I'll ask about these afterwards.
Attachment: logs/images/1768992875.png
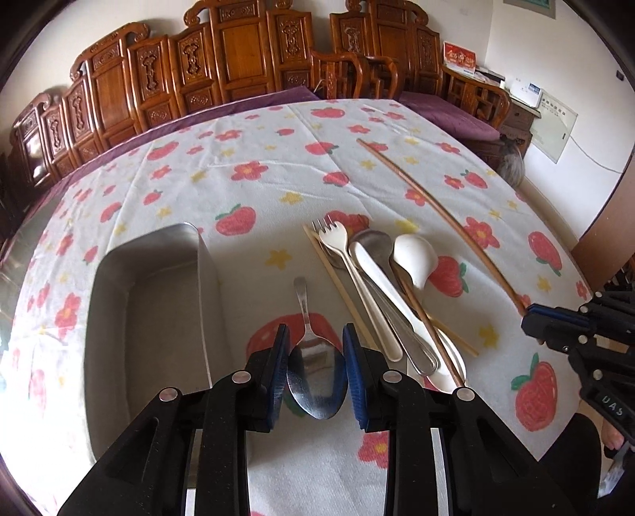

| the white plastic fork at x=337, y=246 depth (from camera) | 8 in |
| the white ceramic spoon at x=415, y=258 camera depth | 8 in |
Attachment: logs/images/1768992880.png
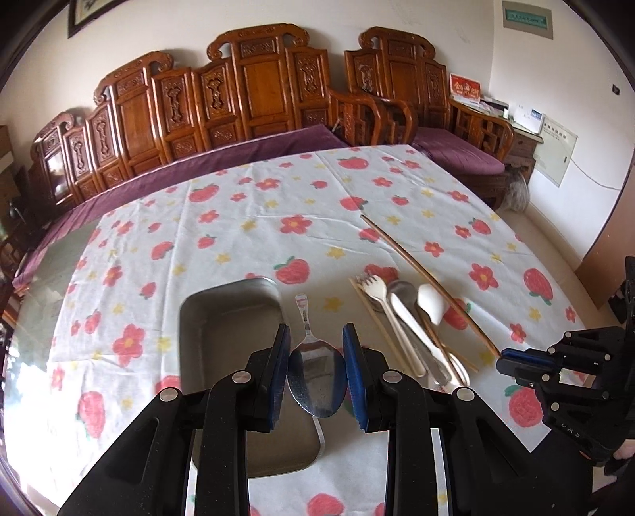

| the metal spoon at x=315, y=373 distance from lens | 4 in |
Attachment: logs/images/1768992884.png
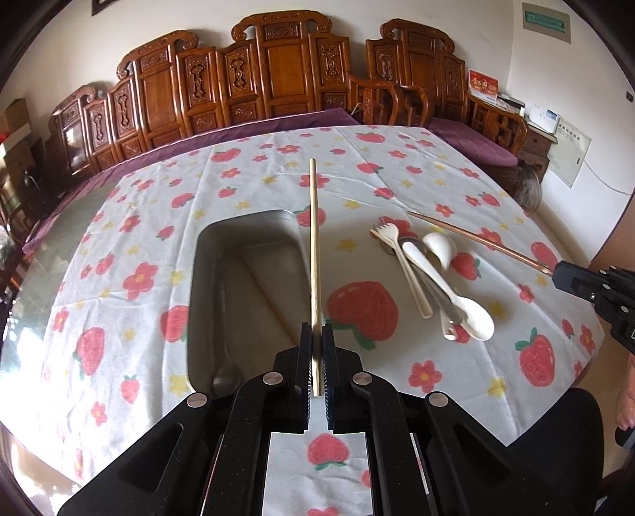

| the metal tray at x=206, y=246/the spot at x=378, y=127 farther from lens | The spot at x=378, y=127 |
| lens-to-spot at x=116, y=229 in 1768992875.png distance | 11 in |
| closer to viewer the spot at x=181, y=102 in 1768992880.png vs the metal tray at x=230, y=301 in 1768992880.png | The metal tray at x=230, y=301 in 1768992880.png |
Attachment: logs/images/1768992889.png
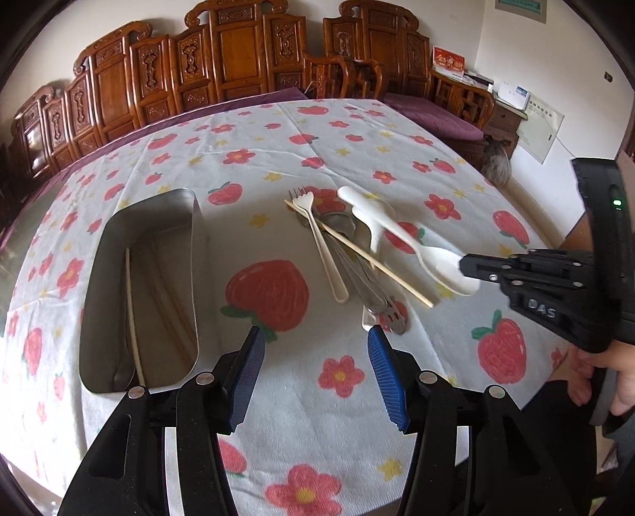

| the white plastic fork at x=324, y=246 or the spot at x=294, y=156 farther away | The spot at x=294, y=156 |
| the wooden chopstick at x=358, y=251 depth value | 10 in |
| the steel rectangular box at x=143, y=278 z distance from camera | 9 in |
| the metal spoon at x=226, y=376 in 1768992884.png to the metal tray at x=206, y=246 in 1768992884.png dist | 6 in |
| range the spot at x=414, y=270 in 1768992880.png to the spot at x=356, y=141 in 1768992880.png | 31 in |
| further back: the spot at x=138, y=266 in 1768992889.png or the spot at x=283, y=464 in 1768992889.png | The spot at x=138, y=266 in 1768992889.png |
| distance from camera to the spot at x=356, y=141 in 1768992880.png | 36 in |
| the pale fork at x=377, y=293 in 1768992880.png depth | 11 in |
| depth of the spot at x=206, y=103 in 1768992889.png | 37 in |
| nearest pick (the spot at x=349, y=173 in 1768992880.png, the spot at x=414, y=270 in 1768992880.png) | The spot at x=414, y=270 in 1768992880.png |
